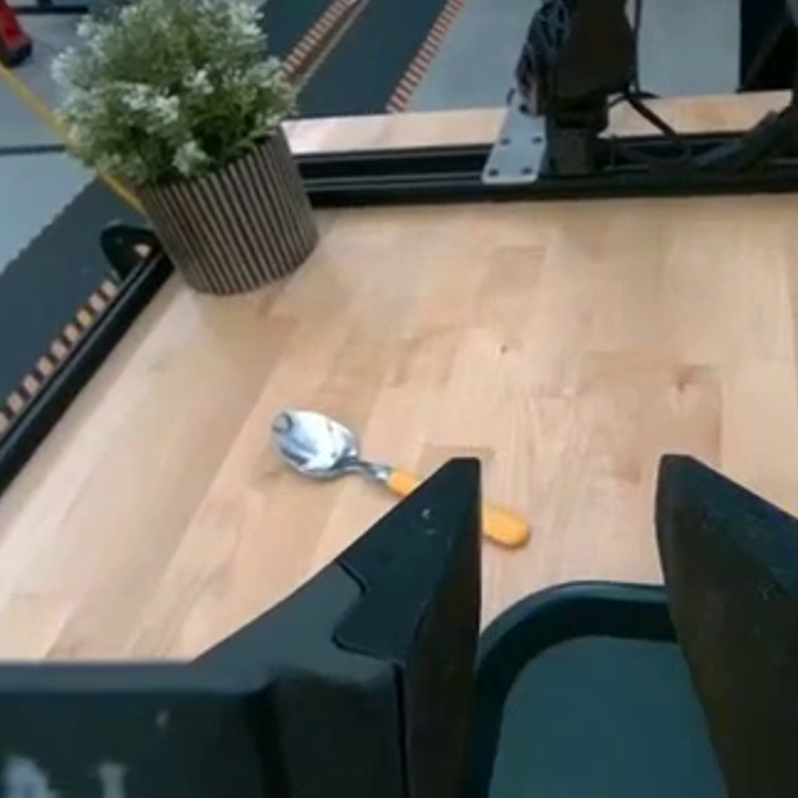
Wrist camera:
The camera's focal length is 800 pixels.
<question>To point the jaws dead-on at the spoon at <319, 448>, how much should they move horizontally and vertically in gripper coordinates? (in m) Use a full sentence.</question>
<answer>To center the spoon at <319, 448> on the tool axis, the gripper moves 0.125 m left and 0.171 m down.</answer>
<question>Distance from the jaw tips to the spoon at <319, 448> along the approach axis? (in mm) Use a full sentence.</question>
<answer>Moving straight along its axis, the tool tip reaches the level of the spoon at <319, 448> after 363 mm.</answer>
